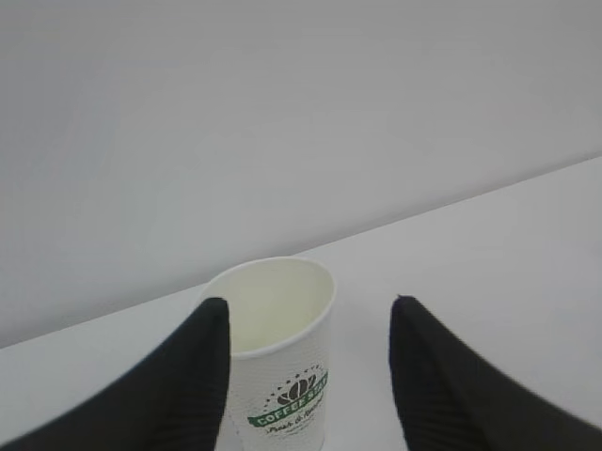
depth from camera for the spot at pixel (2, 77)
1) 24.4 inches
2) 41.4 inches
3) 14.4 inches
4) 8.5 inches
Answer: 3) 14.4 inches
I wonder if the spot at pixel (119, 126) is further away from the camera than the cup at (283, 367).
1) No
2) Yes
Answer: 2) Yes
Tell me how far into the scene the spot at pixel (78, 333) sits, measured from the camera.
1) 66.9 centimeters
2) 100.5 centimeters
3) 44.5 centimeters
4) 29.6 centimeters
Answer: 3) 44.5 centimeters
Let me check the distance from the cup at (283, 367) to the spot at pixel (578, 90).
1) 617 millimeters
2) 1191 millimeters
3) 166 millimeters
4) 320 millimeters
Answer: 1) 617 millimeters
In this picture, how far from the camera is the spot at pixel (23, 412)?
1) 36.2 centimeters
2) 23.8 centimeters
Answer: 1) 36.2 centimeters
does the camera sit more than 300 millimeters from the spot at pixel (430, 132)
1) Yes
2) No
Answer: 1) Yes
